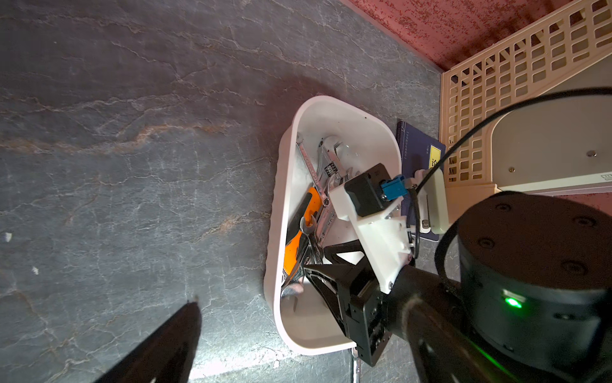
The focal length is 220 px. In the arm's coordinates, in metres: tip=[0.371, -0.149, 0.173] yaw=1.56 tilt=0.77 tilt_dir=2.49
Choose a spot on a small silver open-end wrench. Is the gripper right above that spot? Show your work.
Small silver open-end wrench: at (319, 186)
Spot straight below the gripper: (229, 257)
Error right in the image ≈ 0.110 m
Error up in the image ≈ 0.079 m
Image right, in the arm's axes = (cos(yaw), sin(yaw)) = (cos(1.56), sin(1.56)) = (0.011, 1.000)
Image up, in the arm's axes = (-sin(yaw), cos(yaw)) = (-1.000, 0.011)
Move = error right × image right + error up × image up = 0.110 × (0.011, 1.000) + 0.079 × (-1.000, 0.011) = (-0.078, 0.111) m
New position = tip + move = (0.371, -0.149) + (-0.078, 0.111) = (0.293, -0.038) m
Distance to move = √((-0.078)² + 0.111²) = 0.136 m
Lined up (within 0.02 m)? 0.136 ≥ 0.02, so no
